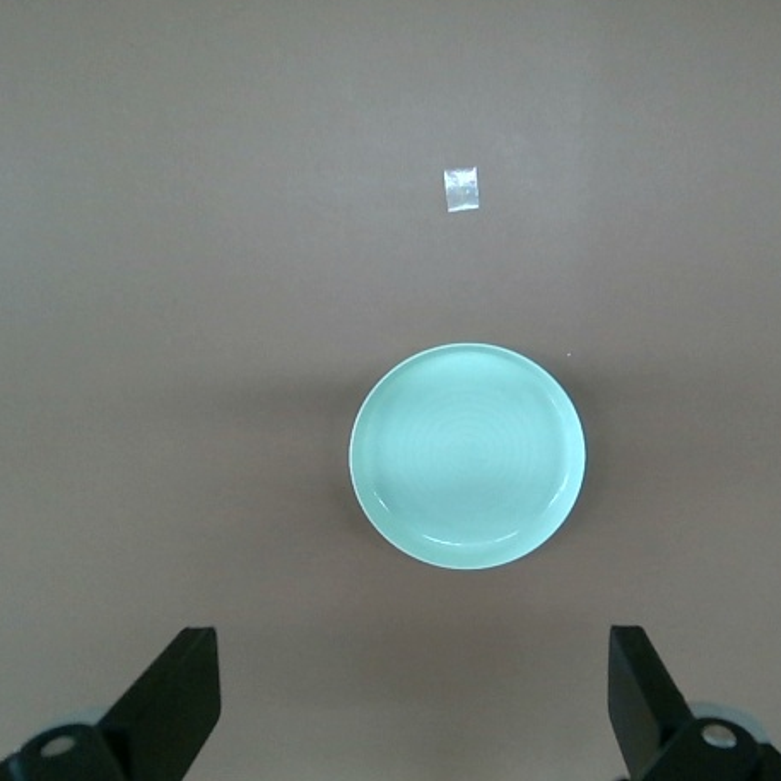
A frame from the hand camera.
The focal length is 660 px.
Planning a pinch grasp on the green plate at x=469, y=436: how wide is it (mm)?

Probably around 184 mm.

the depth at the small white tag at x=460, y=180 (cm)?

Close to 49.5 cm.

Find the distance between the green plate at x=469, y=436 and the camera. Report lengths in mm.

It's about 531 mm away.

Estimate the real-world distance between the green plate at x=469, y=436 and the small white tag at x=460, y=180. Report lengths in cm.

roughly 19.7 cm

